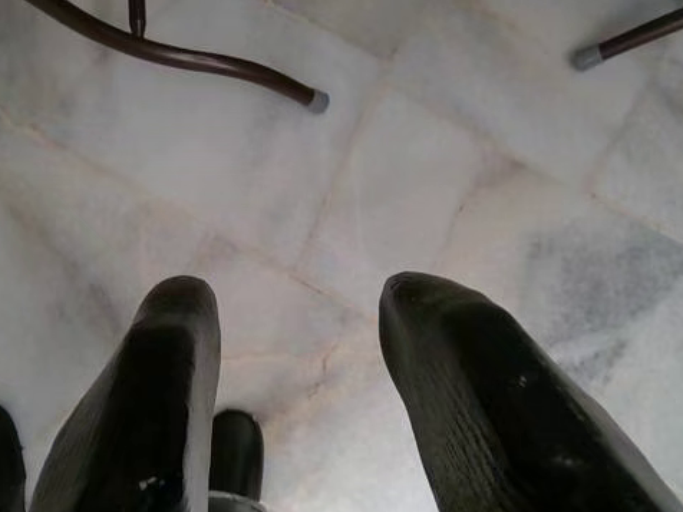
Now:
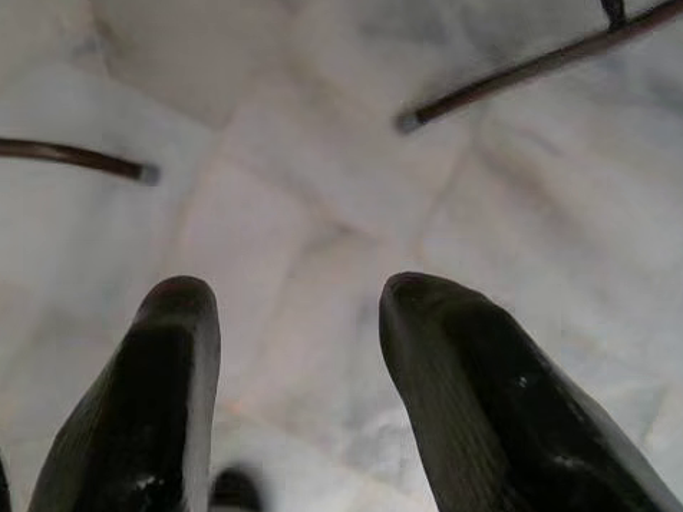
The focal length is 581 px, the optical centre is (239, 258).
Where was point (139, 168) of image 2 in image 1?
[310, 92]
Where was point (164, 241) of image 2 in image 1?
[330, 170]
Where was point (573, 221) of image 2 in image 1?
out of view
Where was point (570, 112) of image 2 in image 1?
out of view
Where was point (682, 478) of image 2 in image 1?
out of view
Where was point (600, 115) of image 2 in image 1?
out of view
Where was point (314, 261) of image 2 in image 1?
[486, 197]
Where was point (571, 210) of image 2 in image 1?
out of view
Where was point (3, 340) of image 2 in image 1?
[168, 260]
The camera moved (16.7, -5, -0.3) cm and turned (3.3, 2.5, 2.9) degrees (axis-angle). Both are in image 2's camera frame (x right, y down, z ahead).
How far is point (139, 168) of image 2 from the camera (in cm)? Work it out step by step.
Match in image 1: (310, 92)
Lens distortion: small
Corrected for the turn = (310, 92) rotated by (-3.3, -2.5, -2.9) degrees = (276, 126)
Shift in x = 276 - 139 = 137 px
Pixels from centre = 276 - 239 = 37 px
Depth = (focal length * move right - pixels from centre * move ahead) / shift = (581 * 16.7 - 37 * (-0.3)) / 137 = (9702.7 - (-11.1)) / 137 = 9713.8 / 137 = 70.9 cm
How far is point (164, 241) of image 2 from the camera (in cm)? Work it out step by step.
Match in image 1: (330, 170)
Lens distortion: small
Corrected for the turn = (330, 170) rotated by (-3.3, -2.5, -2.9) degrees = (300, 201)
Shift in x = 300 - 164 = 136 px
Pixels from centre = 300 - 239 = 61 px
Depth = (focal length * move right - pixels from centre * move ahead) / shift = (581 * 16.7 - 61 * (-0.3)) / 136 = (9702.7 - (-18.3)) / 136 = 9721 / 136 = 71.5 cm
